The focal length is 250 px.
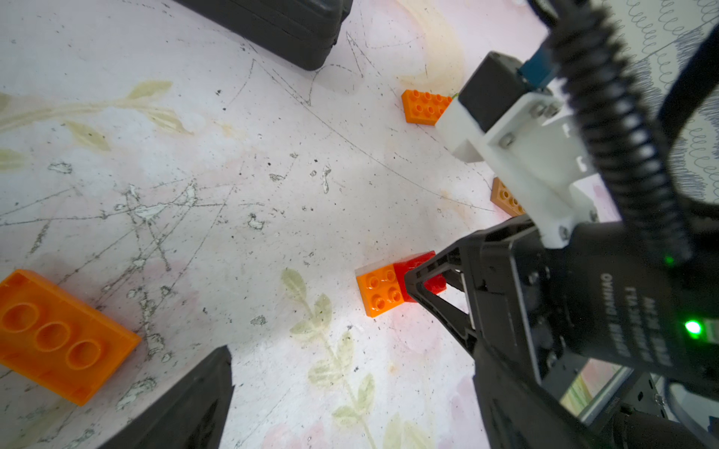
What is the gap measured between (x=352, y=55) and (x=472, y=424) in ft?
1.140

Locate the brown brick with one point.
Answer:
(505, 198)

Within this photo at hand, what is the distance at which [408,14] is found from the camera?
313 mm

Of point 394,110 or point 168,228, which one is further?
point 394,110

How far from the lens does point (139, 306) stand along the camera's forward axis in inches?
5.86

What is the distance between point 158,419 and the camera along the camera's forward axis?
63mm

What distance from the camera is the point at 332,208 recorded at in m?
0.214

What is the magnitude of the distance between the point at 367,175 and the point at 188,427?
19.8 centimetres

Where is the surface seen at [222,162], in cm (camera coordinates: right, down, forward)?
(-9.7, -3.9, 18.6)

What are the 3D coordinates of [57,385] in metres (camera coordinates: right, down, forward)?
(-0.141, 0.075, 0.120)

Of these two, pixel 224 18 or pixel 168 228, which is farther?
pixel 224 18

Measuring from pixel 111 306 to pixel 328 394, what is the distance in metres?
0.145

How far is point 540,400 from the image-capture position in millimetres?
66

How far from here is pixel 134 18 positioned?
0.598 feet

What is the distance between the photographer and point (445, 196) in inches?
10.66

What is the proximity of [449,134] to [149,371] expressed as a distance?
0.216 meters

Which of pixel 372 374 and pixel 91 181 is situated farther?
pixel 372 374

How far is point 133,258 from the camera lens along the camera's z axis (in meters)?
0.153
